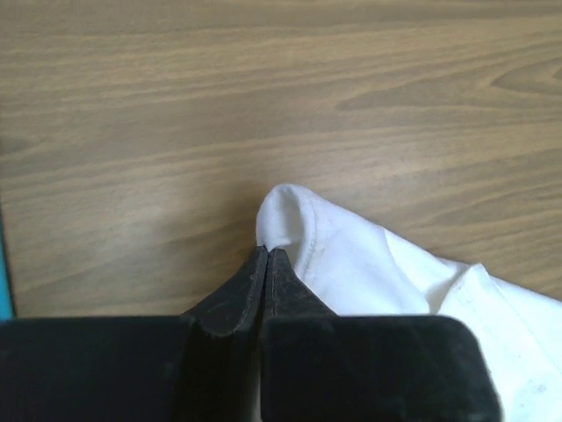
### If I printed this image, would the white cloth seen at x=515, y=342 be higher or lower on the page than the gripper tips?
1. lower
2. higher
1

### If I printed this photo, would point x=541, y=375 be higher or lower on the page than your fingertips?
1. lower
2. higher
1

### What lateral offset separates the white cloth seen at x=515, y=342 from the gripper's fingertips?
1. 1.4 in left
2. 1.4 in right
2

